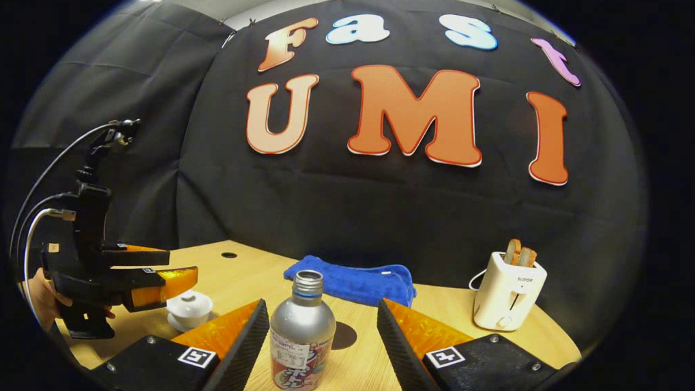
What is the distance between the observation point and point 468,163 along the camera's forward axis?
466 millimetres

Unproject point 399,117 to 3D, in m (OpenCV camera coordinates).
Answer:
(0.136, -0.228, 0.521)

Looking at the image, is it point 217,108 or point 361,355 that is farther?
point 217,108

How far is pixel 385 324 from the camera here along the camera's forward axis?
0.378 ft

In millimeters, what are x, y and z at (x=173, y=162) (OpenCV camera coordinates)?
(-771, -187, 752)

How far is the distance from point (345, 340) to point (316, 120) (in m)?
0.621

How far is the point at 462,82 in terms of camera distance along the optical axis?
0.455m

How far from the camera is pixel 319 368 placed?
0.145 metres

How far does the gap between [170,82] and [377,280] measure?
129.1 cm

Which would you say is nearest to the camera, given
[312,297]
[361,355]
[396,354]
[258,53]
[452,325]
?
[396,354]

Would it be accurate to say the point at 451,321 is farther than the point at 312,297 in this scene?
Yes

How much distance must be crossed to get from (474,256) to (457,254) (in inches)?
1.97

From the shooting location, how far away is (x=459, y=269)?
0.526 metres

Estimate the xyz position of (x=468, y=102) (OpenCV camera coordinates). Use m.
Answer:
(0.316, -0.273, 0.451)

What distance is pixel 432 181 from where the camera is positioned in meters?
0.513

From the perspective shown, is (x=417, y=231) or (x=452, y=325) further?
(x=417, y=231)

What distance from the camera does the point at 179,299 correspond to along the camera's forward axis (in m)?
0.224

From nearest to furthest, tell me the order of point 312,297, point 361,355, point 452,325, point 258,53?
point 312,297
point 361,355
point 452,325
point 258,53

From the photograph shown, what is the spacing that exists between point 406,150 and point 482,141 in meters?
0.199

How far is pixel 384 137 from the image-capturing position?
1.781 ft

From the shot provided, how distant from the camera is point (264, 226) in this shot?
70.2 centimetres

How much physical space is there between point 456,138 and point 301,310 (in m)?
0.513

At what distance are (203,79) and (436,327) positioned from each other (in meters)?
1.359
